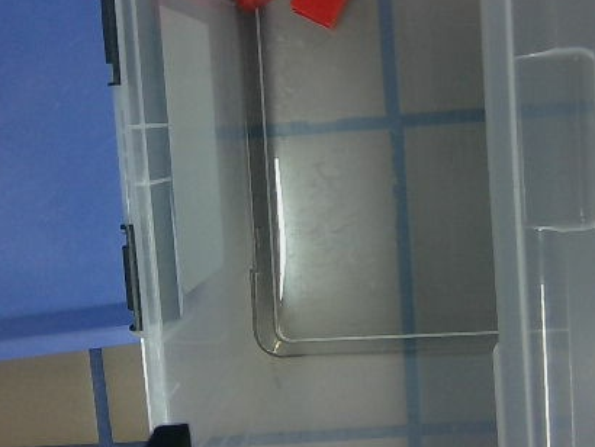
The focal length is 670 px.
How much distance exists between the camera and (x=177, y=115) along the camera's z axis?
349 millimetres

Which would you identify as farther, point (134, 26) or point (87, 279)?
point (87, 279)

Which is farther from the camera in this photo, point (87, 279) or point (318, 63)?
point (87, 279)

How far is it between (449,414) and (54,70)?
1.247 feet

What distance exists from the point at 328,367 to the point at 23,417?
23.8 centimetres

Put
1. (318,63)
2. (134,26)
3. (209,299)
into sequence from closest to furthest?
(134,26) < (209,299) < (318,63)

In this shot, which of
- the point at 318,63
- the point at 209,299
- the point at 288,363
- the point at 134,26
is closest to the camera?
the point at 134,26

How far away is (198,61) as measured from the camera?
381 mm

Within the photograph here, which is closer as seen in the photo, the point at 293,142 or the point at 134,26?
the point at 134,26

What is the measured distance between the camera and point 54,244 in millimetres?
511

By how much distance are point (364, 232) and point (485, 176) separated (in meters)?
0.095

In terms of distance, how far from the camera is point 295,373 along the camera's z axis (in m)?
0.507

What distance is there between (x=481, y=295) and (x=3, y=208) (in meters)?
0.355

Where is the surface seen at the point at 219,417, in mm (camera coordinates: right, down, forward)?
(-46, 115, 410)

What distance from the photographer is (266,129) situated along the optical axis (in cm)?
47.8

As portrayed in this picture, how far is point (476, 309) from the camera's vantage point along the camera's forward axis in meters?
0.483

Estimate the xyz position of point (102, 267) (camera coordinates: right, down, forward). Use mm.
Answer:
(-144, 32, 511)

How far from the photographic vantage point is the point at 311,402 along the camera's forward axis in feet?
1.669

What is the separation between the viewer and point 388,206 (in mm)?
480

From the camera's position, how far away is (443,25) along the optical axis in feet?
1.492

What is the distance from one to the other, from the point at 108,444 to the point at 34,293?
12.9cm

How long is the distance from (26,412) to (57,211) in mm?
160

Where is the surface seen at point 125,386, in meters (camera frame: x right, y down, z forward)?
(-0.130, 0.123, 0.525)
